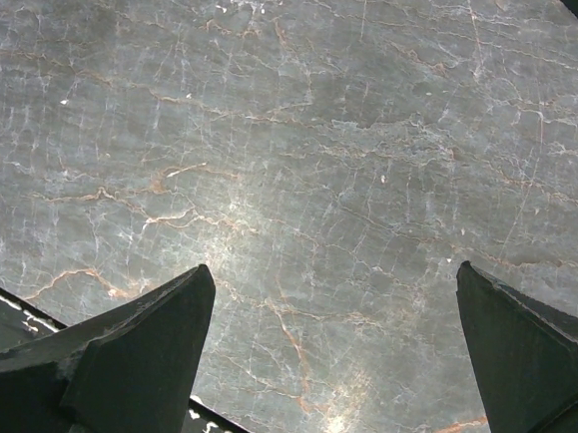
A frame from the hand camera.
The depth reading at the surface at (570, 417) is 71 millimeters.
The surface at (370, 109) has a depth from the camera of 332 millimeters.
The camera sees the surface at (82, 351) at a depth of 81 millimeters.
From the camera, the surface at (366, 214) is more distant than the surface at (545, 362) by 249 millimeters.
